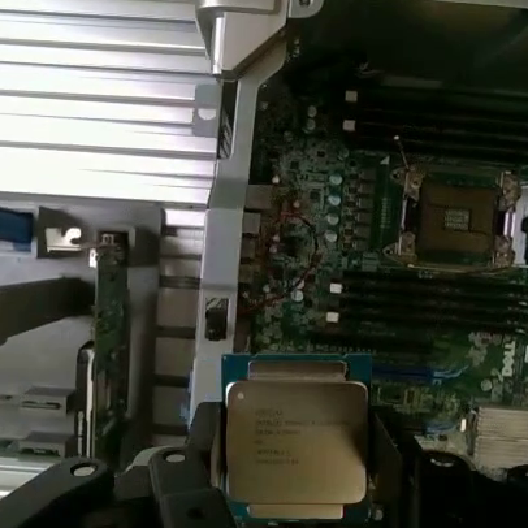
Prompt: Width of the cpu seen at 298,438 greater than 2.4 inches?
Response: nope

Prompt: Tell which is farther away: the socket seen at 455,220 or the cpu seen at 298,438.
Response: socket

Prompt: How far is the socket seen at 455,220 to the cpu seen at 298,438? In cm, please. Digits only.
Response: 29

